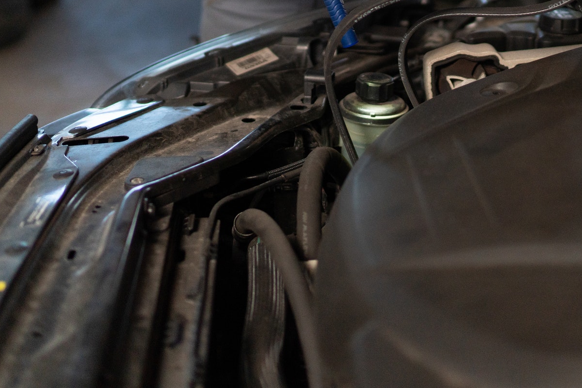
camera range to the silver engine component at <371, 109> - 1.26 m.
